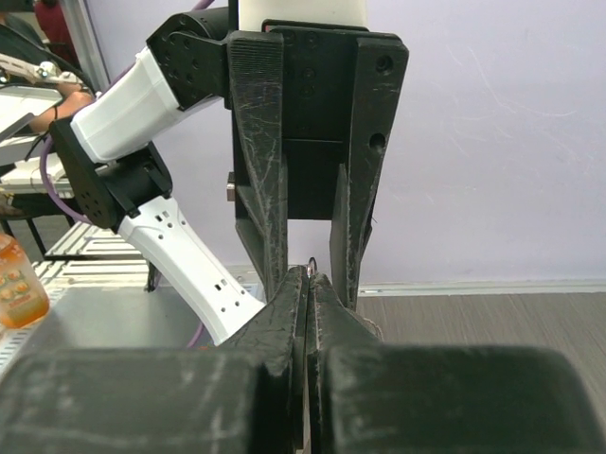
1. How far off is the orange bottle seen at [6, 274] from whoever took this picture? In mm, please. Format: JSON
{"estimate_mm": 658}
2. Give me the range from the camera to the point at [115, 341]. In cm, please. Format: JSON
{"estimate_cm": 68.0}
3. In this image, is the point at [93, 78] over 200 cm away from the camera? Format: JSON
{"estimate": false}
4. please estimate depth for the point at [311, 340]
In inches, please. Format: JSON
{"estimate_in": 3.4}
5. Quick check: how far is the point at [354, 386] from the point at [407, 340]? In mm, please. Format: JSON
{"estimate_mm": 652}
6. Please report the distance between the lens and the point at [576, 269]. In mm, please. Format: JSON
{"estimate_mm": 782}
